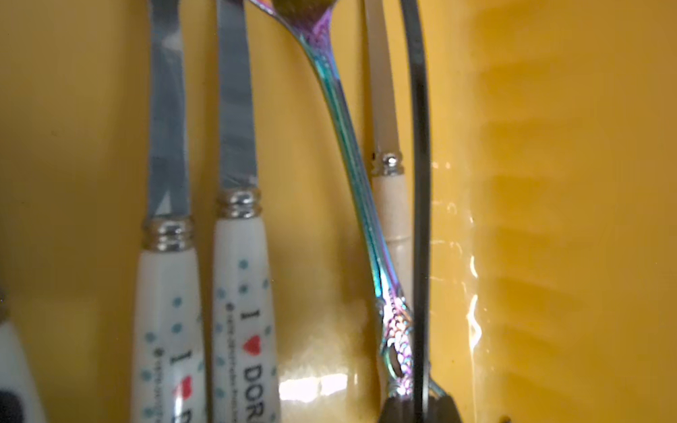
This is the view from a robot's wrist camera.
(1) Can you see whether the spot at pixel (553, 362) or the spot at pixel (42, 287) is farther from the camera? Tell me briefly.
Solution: The spot at pixel (553, 362) is further away.
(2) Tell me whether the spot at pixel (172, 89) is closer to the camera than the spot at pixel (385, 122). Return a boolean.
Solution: true
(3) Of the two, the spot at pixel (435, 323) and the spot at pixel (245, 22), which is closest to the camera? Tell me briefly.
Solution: The spot at pixel (245, 22) is nearer.
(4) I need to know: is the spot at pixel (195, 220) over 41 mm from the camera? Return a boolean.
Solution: true
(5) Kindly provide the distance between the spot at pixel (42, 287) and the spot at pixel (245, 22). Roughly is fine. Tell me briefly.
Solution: ~58 mm
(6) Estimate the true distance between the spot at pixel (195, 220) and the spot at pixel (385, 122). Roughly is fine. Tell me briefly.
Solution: I get 49 mm.
